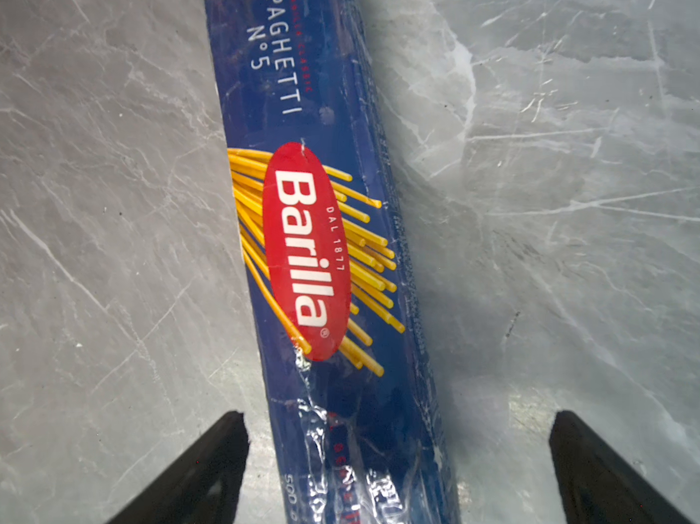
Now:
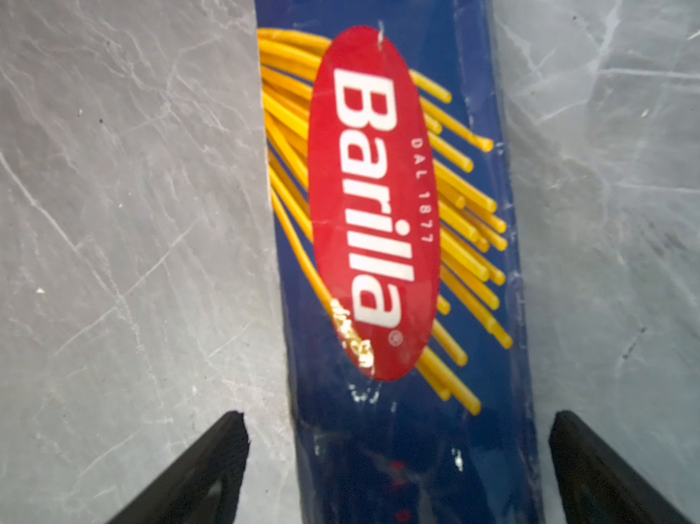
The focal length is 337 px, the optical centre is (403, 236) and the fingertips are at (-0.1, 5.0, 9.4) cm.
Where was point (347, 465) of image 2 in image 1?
[301, 421]
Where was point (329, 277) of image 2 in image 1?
[281, 300]
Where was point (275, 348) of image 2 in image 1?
[256, 363]
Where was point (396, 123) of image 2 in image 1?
[316, 199]
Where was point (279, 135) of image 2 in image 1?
[245, 214]
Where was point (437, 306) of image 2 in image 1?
[350, 309]
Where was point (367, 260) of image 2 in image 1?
[304, 286]
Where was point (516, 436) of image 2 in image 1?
[410, 388]
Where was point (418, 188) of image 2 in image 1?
[333, 237]
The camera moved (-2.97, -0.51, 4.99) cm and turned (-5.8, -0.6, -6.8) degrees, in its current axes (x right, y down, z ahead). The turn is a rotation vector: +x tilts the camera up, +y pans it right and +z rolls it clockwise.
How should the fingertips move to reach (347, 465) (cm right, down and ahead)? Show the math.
In image 1: (301, 421)
Lens distortion: small
Without the rotation = (301, 421) rotated by (5.8, 0.6, 6.8) degrees = (291, 366)
Shift in y = 366 − 465 = -99 px
Pixels from centre = 366 − 236 = 130 px
Depth = (focal length × move down − pixels from centre × move ahead) / shift = (337 × (-0.51) − 130 × 4.99) / (-99) = (-171.87 − 648.7) / (-99) = -820.57 / (-99) = 8.3 cm
Right of the camera ≈ -1.4 cm
Down from the camera ≈ 5.3 cm
Offset = (right, down, depth) − fingertips = (-1.4, 5.3, 8.3) − (-0.1, 5.0, 9.4) = (-1.3, 0.3, -1.1) cm
Would the fingertips close on that exact spot? yes
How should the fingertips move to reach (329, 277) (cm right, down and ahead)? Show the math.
In image 1: (281, 300)
Lens distortion: small
Without the rotation = (281, 300) rotated by (5.8, 0.6, 6.8) degrees = (282, 251)
Shift in x = 282 − 329 = -47 px
Pixels from centre = 282 − 403 = -121 px
Depth = (focal length × move right − pixels from centre × move ahead) / shift = (337 × (-2.97) − (-121) × 4.99) / (-47) = (-1000.89 − (-603.79)) / (-47) = -397.1 / (-47) = 8.4 cm
Right of the camera = (x − centre x) × depth / focal length = (329 − 403) × 8.4 / 337 = -1.8 cm
Down from the camera = (y − centre y) × depth / focal length = (277 − 236) × 8.4 / 337 = 1.0 cm
Offset = (right, down, depth) − fingertips = (-1.8, 1.0, 8.4) − (-0.1, 5.0, 9.4) = (-1.7, -4.0, -1.0) cm
Would the fingertips close on that exact spot? no
